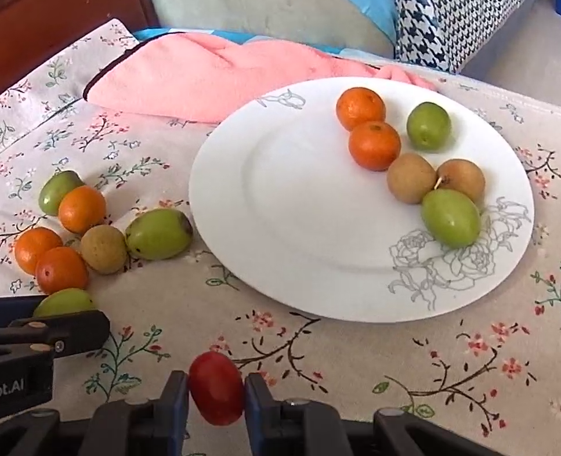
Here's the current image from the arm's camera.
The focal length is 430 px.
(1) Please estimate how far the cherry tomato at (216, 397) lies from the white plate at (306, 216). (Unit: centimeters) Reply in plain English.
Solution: distance from the cherry tomato at (216, 397) to the white plate at (306, 216) is roughly 13.4 centimeters
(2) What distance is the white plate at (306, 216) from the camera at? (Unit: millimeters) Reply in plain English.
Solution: In camera coordinates, the white plate at (306, 216) has a depth of 243 millimeters.
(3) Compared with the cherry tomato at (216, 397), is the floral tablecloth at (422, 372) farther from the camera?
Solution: yes
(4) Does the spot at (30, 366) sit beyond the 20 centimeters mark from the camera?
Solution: no
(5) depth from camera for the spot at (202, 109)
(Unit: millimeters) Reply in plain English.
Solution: The depth of the spot at (202, 109) is 325 millimeters.
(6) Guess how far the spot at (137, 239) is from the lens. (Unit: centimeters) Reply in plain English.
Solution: The spot at (137, 239) sits 22.1 centimeters from the camera.
